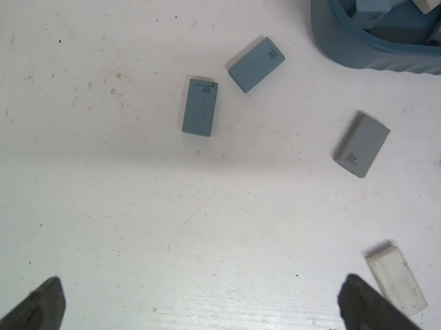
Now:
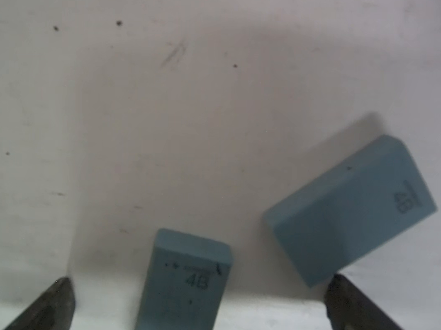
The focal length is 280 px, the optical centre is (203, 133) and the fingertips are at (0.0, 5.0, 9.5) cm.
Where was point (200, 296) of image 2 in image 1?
[207, 96]
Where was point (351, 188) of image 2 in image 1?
[252, 52]
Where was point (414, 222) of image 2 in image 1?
[277, 61]
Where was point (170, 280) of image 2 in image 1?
[196, 91]
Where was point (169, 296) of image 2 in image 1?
[196, 97]
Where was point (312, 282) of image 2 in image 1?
[246, 90]
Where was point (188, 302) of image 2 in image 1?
[203, 99]
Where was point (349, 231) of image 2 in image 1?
[255, 68]
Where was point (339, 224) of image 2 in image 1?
[251, 66]
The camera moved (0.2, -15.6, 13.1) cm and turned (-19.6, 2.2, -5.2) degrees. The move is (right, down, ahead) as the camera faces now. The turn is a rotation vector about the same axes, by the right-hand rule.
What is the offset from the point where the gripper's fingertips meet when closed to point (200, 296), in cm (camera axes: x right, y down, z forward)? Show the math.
Same point in image 1: (207, 96)
Lens distortion: small
Without the rotation = (207, 96) rotated by (19.6, -2.2, 5.2) degrees = (204, -10)
Disparity in y = -10 − 296 = -306 px
Pixels from centre = -10 − 133 = -143 px
Depth = (focal length × move down − pixels from centre × move ahead) ÷ disparity = (280 × (-15.6) − (-143) × 13.1) ÷ (-306) = (-4368 − (-1873.3)) ÷ (-306) = -2494.7 ÷ (-306) = 8.2 cm
Right of the camera ≈ -0.1 cm
Down from the camera ≈ 4.5 cm
From the fingertips = (right, down, depth) − fingertips = (-0.1, 4.5, 8.2) − (0.0, 5.0, 9.5) = (-0.1, -0.5, -1.3) cm
Is that point where the fingertips would close? maybe
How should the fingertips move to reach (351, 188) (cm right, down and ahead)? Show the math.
Same point in image 1: (252, 52)
Lens distortion: small, but non-square pixels can throw off triangulation
Depth by eye ≈ 8.0 cm
Right of the camera = (x − centre x) × depth ÷ focal length = (351 − 203) × 8.0 ÷ 280 = 4.2 cm
Down from the camera = (y − centre y) × depth ÷ focal length = (188 − 133) × 8.0 ÷ 280 = 1.6 cm
From the fingertips = (right, down, depth) − fingertips = (4.2, 1.6, 8.0) − (0.0, 5.0, 9.5) = (4.2, -3.4, -1.5) cm
Is that point where the fingertips would close? no
